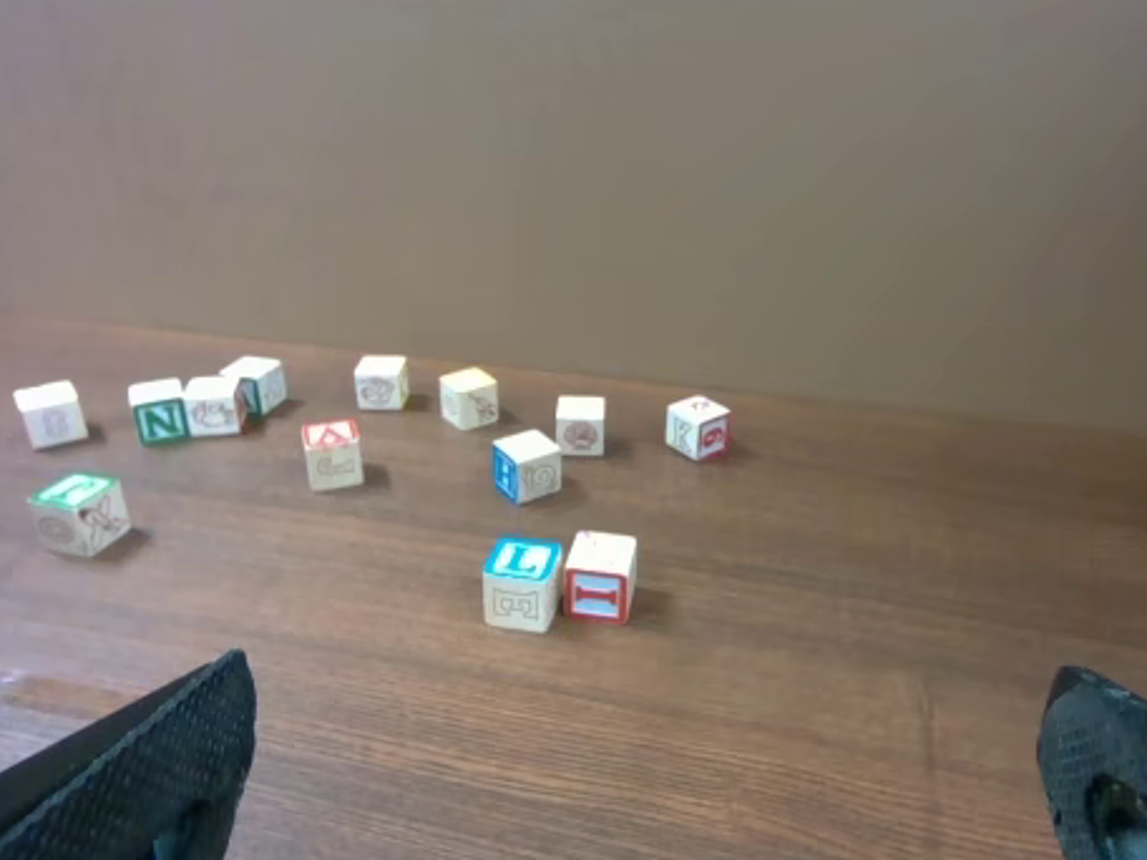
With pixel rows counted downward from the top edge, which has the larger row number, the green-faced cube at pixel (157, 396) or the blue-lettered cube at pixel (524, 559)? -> the blue-lettered cube
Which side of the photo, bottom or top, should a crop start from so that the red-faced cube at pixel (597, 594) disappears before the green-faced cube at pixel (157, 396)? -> bottom
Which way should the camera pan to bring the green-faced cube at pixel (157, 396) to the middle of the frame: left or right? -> left
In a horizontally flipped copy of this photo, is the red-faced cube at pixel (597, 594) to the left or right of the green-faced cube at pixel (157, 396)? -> left
